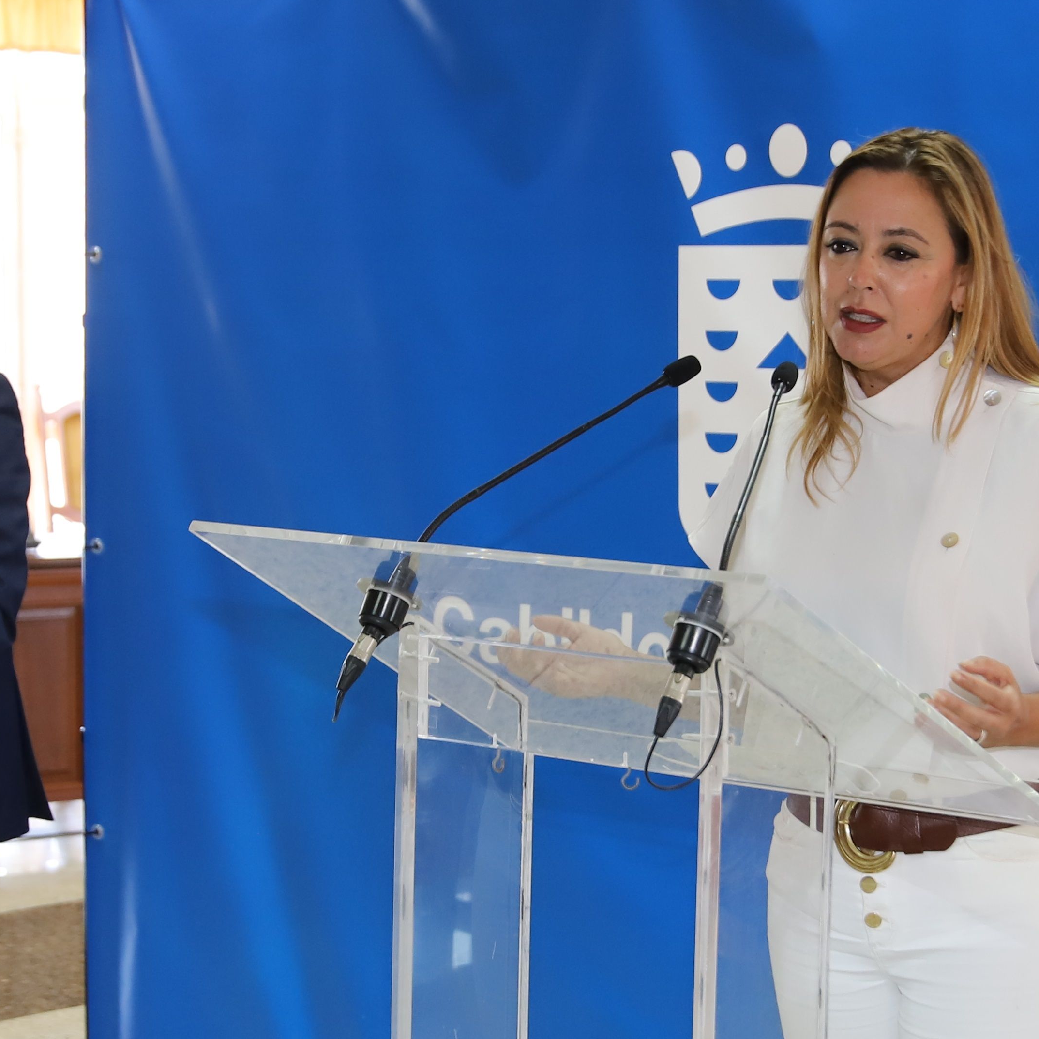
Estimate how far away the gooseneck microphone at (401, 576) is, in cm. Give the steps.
Edge pixels: (335, 699), (692, 354)
Real size across the view ≈ 40.4 cm
Size in pixels = √((692 - 335)² + (699 - 354)²) = 496 px
Focal length ≈ 2290 px
Depth = focal length × real size / size in pixels = 2290 × 40.4 / 496 = 186.5 cm
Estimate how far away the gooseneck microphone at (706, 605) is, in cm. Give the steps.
Edge pixels: (775, 369), (668, 734)
Real size across the view ≈ 28.4 cm
Size in pixels = √((775 - 668)² + (734 - 369)²) = 380 px
Depth = focal length × real size / size in pixels = 2290 × 28.4 / 380 = 171.1 cm
